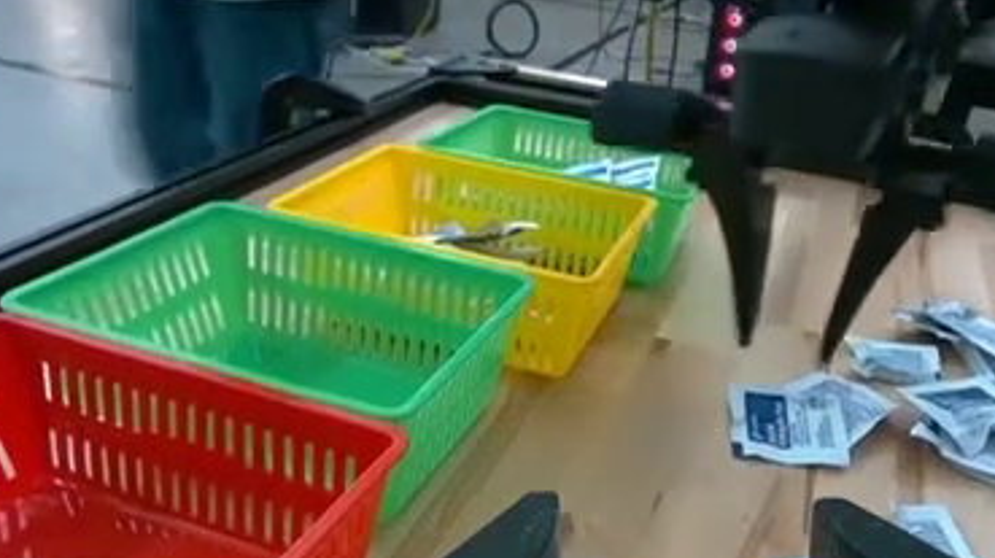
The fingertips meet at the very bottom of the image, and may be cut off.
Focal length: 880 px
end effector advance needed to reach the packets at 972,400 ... 27.4 centimeters.
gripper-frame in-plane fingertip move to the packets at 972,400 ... Right: 15.2 centimeters; down: 8.9 centimeters.
